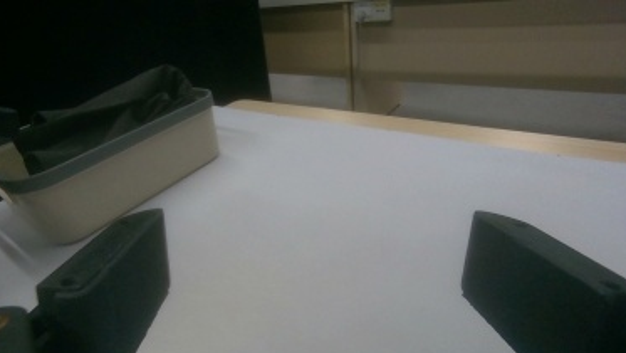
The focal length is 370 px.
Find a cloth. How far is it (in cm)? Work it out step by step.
Position in the image: (66, 131)
Endpoints: (21, 151), (184, 75)
Apparent span = √((184 − 21)² + (151 − 75)²) = 180 px
Physical span ≈ 20.2 cm
Depth = focal length × physical span ÷ apparent span = 370 × 20.2 ÷ 180 = 41.5 cm
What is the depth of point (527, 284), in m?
0.072
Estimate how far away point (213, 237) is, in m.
0.370
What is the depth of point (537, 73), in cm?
134.0
